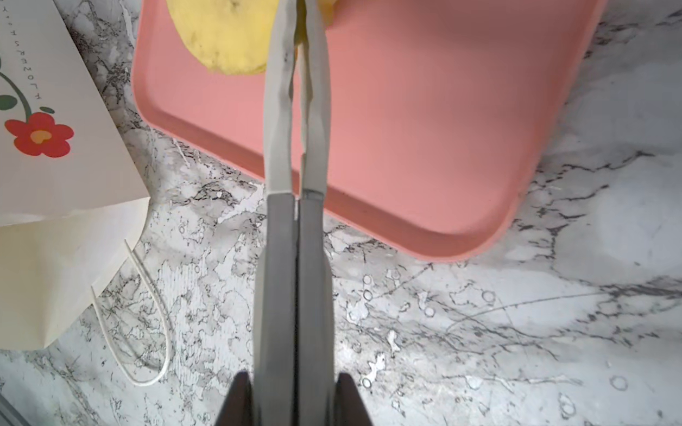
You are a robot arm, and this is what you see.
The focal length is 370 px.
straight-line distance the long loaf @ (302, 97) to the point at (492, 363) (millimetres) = Long loaf not visible.
